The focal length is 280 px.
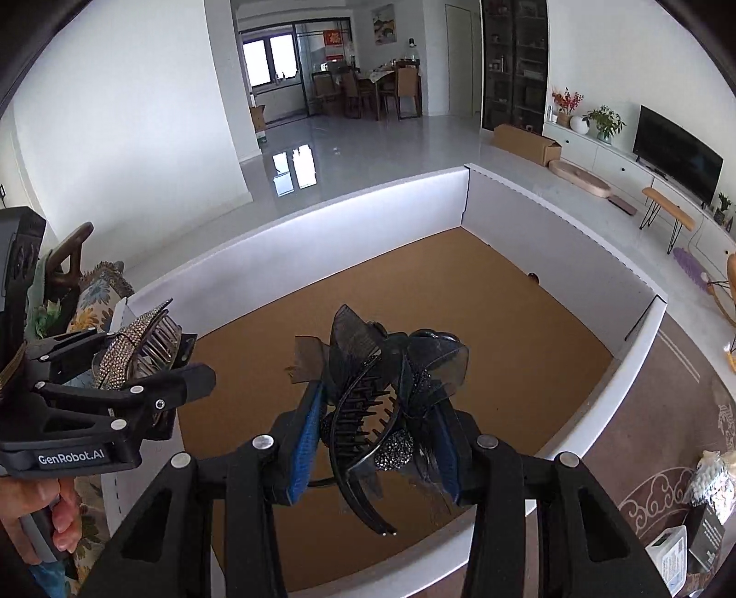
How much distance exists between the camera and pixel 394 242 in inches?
13.97

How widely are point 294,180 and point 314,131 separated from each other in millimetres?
1899

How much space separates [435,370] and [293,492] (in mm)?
58

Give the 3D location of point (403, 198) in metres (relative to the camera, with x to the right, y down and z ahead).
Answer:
(0.036, -0.139, 0.312)

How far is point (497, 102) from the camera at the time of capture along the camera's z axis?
2.249 m

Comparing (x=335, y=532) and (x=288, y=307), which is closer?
(x=335, y=532)

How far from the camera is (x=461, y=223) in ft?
1.287

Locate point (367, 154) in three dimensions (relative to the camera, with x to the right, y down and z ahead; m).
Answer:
(-0.049, -1.473, 2.288)

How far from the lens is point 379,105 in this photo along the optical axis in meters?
3.223

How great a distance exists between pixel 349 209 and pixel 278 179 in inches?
86.48

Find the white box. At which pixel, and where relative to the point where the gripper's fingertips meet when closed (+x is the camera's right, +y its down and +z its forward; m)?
(368, 216), offset (-0.006, -0.149, 0.180)

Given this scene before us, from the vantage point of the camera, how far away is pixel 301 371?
11.1 centimetres

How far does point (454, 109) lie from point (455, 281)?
4566 mm

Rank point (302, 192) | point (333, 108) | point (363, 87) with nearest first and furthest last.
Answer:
point (302, 192) → point (363, 87) → point (333, 108)

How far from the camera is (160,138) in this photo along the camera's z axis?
1.090 m

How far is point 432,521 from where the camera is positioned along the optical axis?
0.164 meters

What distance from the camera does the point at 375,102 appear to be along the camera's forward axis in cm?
321.7

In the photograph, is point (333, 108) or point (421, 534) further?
point (333, 108)
